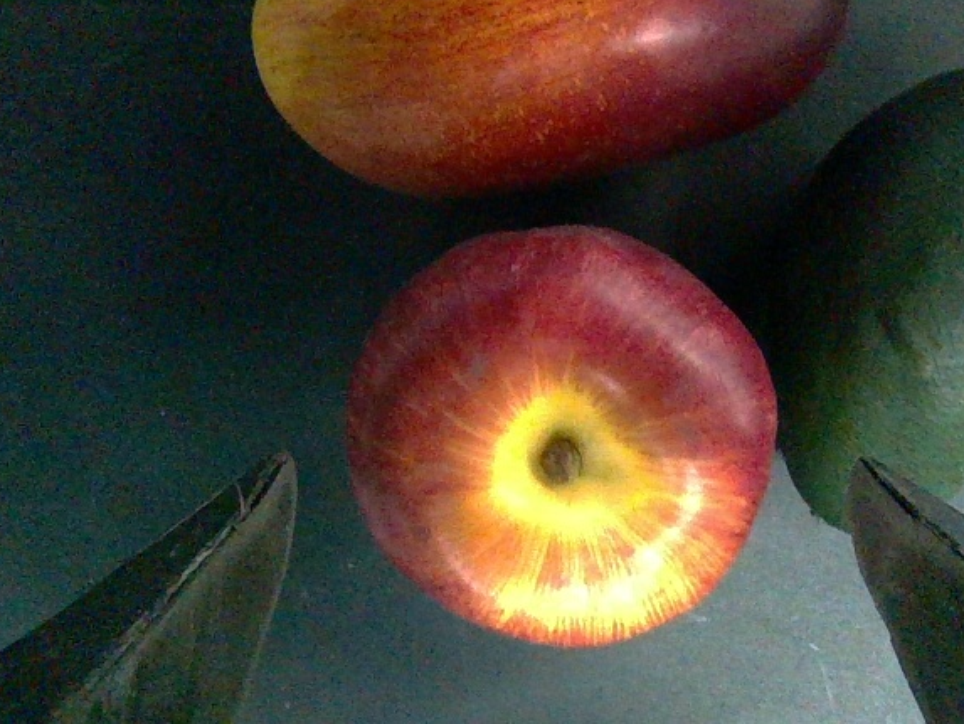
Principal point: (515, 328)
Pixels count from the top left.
Estimate the camera-relative 3D coordinates of the apple. Units: inches. Axes: x right, y down, z forward. -> (0.3, 0.6, 3.9)
